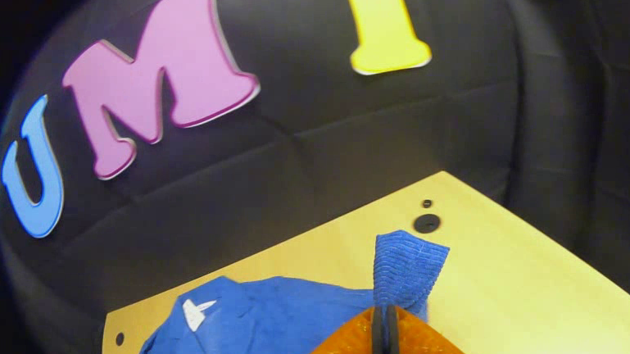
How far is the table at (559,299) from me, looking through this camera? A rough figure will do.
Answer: 20cm
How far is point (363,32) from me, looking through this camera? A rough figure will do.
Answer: 38cm
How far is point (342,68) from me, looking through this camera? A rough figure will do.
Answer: 41cm
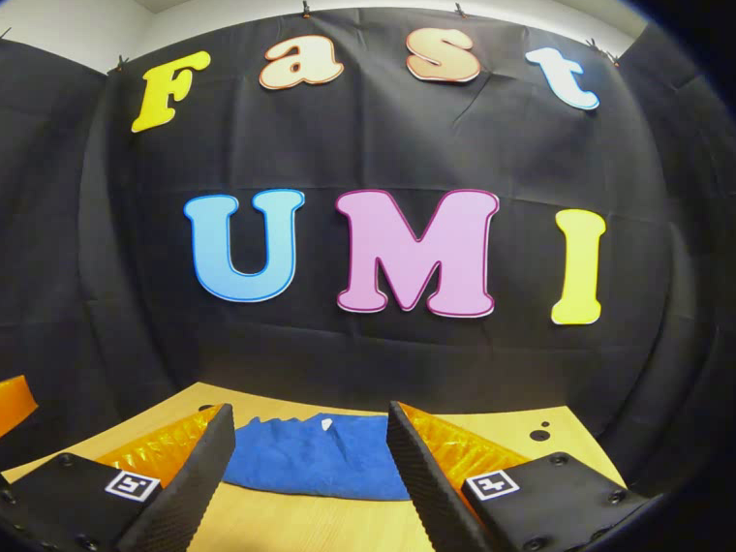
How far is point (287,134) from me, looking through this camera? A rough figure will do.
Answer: 68cm
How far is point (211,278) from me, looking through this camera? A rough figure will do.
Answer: 74cm
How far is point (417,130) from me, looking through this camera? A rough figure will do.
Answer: 65cm
